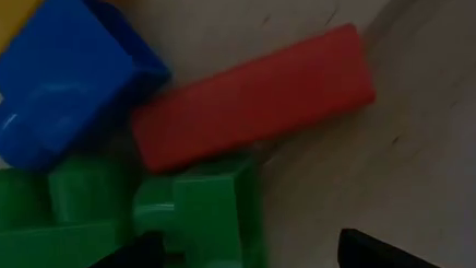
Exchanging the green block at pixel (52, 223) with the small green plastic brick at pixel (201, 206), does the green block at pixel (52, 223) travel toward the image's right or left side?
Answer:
right
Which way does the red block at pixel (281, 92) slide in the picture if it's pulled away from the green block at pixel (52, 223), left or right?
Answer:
right
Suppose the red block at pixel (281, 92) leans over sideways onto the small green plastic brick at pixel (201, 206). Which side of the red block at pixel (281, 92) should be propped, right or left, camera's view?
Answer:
left
